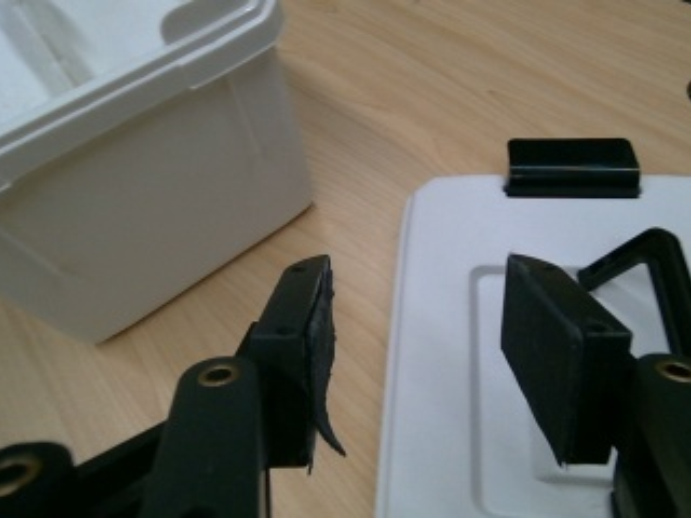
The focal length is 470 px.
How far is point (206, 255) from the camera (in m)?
0.26
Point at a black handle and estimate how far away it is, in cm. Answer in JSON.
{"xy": [668, 268], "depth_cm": 17.6}
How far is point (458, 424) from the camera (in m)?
0.19
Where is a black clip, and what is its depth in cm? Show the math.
Position in the image: (571, 167)
Endpoints: (508, 168), (638, 168)
Size in pixels = 638 − 508 = 130 px
Real size ≈ 6.5 cm
Depth = focal length × real size ÷ size in pixels = 470 × 6.5 ÷ 130 = 23.5 cm
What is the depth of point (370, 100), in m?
0.34
